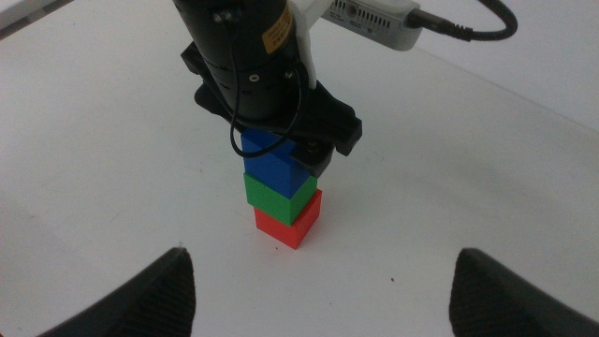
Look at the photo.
From the camera's point of view, which is nearer: point (565,205) or point (175,284)?
Answer: point (175,284)
What's the distance between point (565,205) and point (379,72)?
Answer: 28.6 cm
Distance between point (108,110) and point (94,200) please
Answer: 12.9 cm
Check whether the distance from the camera to point (592,88) is below 100 cm. Yes or no?
Answer: yes
Work out how far point (94,200) is from the camera's viewpoint.
Answer: 47.0 cm
